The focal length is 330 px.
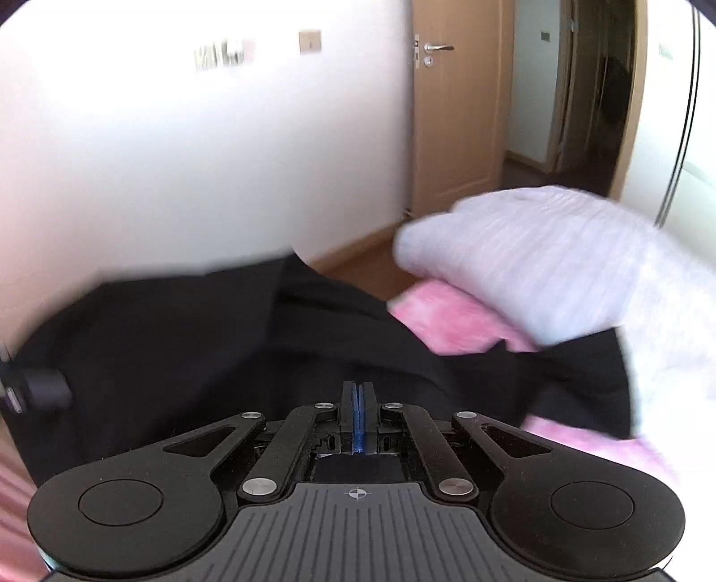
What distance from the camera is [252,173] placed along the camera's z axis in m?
1.079

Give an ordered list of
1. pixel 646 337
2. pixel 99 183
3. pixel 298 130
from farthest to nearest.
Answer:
1. pixel 298 130
2. pixel 99 183
3. pixel 646 337

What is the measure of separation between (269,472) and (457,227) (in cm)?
64.8

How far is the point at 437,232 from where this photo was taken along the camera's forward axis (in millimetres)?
656

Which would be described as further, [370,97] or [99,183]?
[370,97]

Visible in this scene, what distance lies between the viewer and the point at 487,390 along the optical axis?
41.6 centimetres

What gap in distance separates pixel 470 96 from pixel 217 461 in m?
1.748

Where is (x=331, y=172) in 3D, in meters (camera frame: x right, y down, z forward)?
(-0.126, -0.558, 1.250)

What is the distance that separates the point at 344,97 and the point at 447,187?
2.526 feet

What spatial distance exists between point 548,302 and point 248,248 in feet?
3.616

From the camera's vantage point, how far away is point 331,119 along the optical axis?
1105 millimetres

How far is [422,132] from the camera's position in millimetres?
1337

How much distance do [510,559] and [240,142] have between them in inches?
47.87

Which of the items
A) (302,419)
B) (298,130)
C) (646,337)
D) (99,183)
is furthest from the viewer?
(298,130)

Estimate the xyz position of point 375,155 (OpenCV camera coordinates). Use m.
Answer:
(0.054, -0.661, 1.301)

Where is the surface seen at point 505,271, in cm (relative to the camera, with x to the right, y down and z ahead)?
(25.1, -7.2, 54.9)

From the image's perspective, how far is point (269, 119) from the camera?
989 millimetres

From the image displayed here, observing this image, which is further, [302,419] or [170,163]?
[170,163]

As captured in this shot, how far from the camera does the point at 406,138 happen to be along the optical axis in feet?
4.346

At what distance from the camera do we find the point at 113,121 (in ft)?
2.253

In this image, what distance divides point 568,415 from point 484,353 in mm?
172

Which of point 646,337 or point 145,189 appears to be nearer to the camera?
point 646,337

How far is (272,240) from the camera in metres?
1.293
